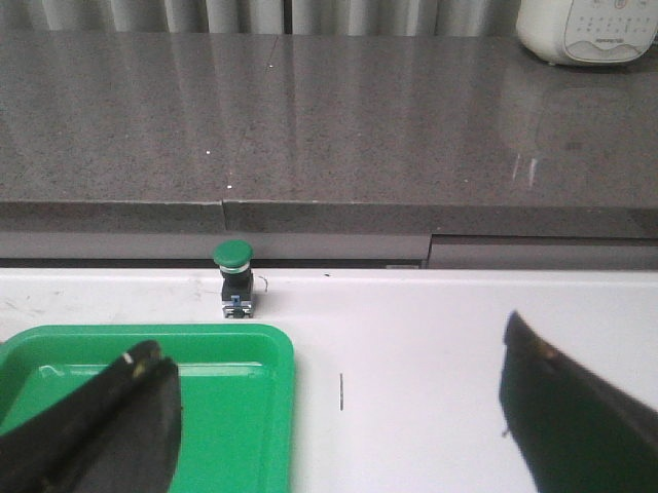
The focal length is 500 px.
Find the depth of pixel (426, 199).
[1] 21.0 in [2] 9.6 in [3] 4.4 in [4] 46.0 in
[1]
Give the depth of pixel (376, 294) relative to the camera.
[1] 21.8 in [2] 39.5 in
[1]
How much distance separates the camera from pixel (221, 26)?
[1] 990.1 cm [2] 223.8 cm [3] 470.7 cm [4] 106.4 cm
[4]
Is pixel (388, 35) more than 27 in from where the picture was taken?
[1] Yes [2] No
[1]
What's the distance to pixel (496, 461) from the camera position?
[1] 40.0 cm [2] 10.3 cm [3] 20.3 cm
[1]
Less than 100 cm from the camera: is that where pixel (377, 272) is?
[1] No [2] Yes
[2]
